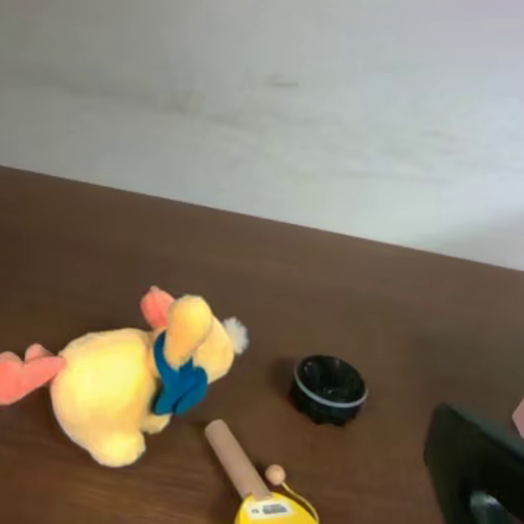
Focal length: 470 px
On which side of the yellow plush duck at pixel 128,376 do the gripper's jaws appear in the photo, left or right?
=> right
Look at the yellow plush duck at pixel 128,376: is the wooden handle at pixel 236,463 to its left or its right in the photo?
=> right
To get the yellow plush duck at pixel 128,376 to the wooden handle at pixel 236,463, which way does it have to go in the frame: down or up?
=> down
